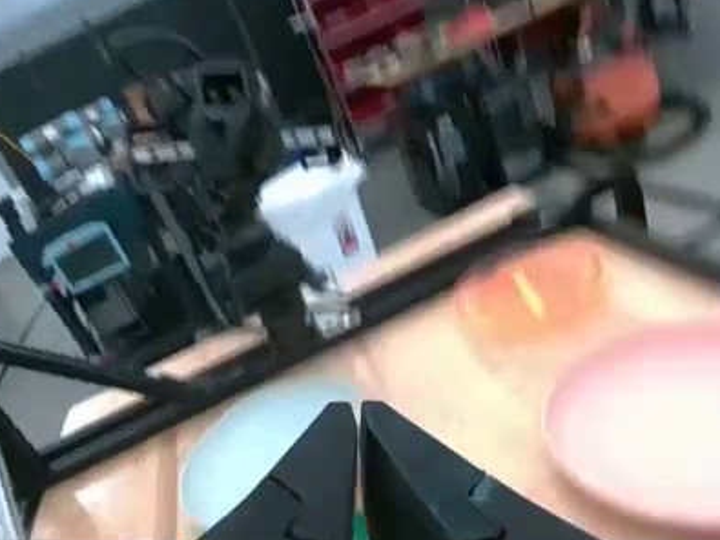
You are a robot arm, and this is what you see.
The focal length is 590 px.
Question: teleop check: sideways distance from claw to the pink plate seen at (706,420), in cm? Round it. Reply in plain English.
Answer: Measured sideways from the fingers, the position of the pink plate seen at (706,420) is 27 cm right.

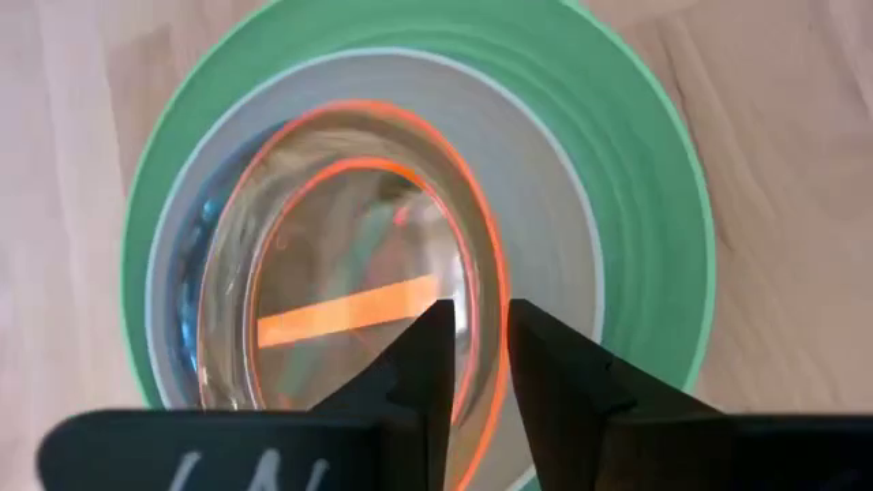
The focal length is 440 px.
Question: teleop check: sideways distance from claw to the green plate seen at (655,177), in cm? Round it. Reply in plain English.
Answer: Measured sideways from the fingers, the position of the green plate seen at (655,177) is 7 cm right.

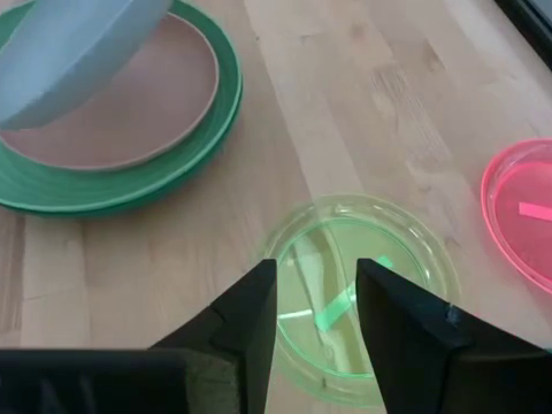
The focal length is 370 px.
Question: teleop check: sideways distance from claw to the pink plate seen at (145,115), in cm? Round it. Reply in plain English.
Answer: Measured sideways from the fingers, the position of the pink plate seen at (145,115) is 12 cm left.

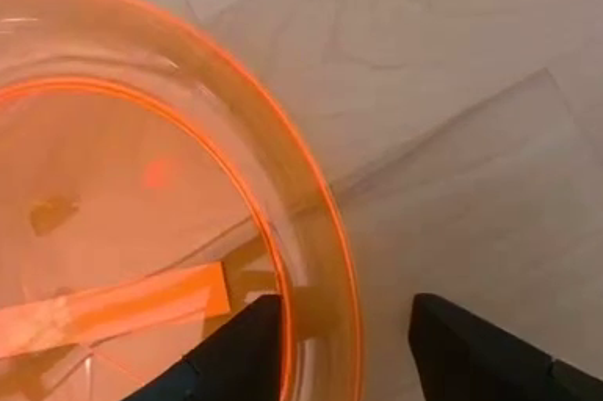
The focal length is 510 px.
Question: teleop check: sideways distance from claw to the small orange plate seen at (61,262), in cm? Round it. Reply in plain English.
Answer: Measured sideways from the fingers, the position of the small orange plate seen at (61,262) is 7 cm left.

